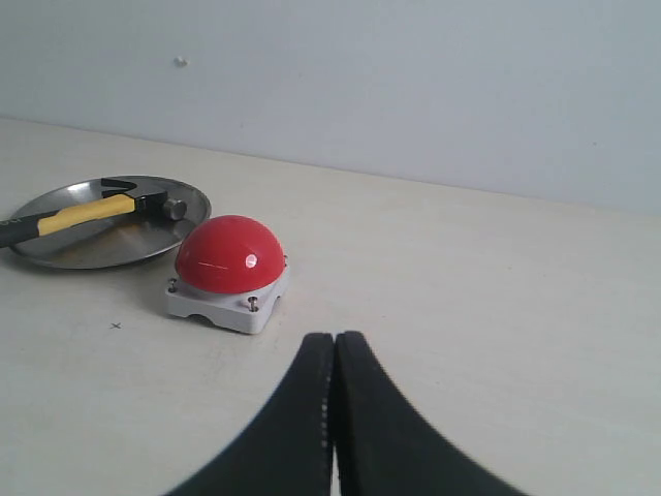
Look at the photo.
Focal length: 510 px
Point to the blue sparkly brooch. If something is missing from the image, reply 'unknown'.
unknown
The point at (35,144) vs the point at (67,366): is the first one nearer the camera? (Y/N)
N
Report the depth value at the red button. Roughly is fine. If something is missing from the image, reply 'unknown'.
0.39 m
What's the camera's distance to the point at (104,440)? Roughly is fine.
0.33 m
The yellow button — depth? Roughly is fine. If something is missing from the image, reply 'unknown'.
unknown
